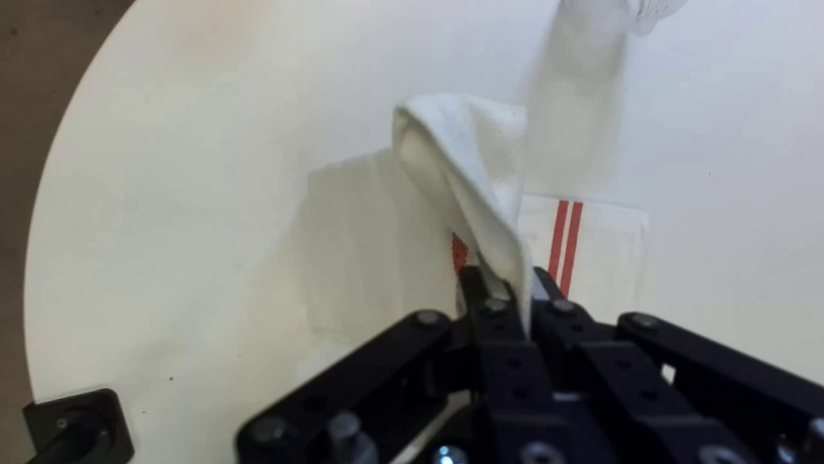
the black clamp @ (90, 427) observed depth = 16.9 in.
